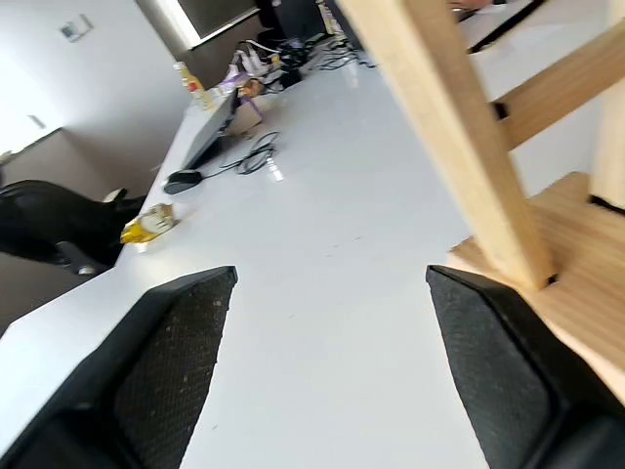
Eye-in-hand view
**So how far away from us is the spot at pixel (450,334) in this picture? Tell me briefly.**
8.5 cm.

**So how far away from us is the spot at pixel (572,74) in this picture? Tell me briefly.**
14.0 cm.

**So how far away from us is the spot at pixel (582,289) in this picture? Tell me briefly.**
18.0 cm.

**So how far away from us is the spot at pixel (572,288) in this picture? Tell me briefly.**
18.3 cm.

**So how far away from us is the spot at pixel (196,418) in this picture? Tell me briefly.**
7.4 cm.

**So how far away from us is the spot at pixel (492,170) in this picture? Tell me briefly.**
14.4 cm.

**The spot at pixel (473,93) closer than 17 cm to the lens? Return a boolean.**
True

